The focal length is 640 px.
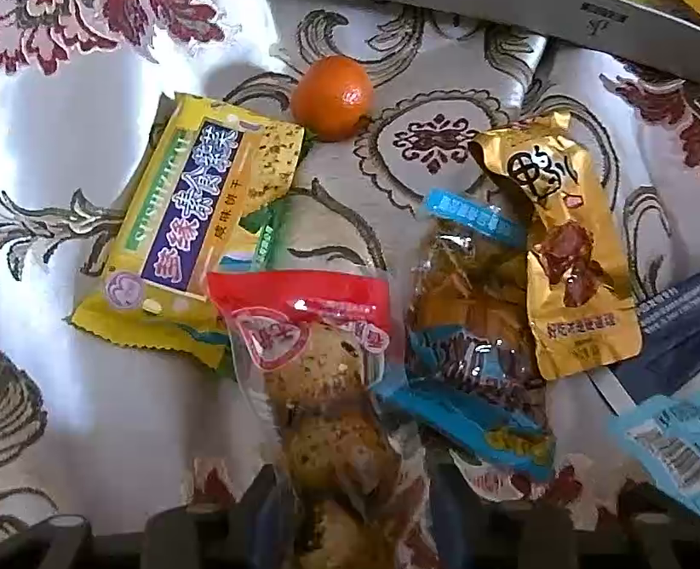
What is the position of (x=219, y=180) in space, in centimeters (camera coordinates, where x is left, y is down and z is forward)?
(4.6, -3.7, 21.9)

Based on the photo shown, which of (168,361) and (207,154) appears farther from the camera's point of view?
(207,154)

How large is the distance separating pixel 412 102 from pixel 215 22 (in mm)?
97

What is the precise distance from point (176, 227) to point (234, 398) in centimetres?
6.1

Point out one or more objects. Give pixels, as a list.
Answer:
- clear egg packet (325,410)

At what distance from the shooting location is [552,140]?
0.750 ft

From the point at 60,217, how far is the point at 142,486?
0.101m

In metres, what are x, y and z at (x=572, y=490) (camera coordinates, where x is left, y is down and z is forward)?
(-0.074, 0.068, 0.193)

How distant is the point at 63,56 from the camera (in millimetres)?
222

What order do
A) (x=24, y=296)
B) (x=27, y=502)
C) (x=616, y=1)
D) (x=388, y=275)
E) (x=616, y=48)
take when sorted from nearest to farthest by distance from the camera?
(x=27, y=502) < (x=24, y=296) < (x=388, y=275) < (x=616, y=1) < (x=616, y=48)

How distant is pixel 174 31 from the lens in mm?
251

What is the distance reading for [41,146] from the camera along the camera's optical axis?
0.207 metres

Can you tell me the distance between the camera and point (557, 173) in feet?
0.742

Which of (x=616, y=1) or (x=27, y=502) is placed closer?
(x=27, y=502)

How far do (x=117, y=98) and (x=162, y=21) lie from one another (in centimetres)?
4.8

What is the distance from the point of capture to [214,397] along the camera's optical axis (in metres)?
0.188

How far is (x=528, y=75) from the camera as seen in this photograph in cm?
27.3

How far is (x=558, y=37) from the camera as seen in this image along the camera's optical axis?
29.4 centimetres
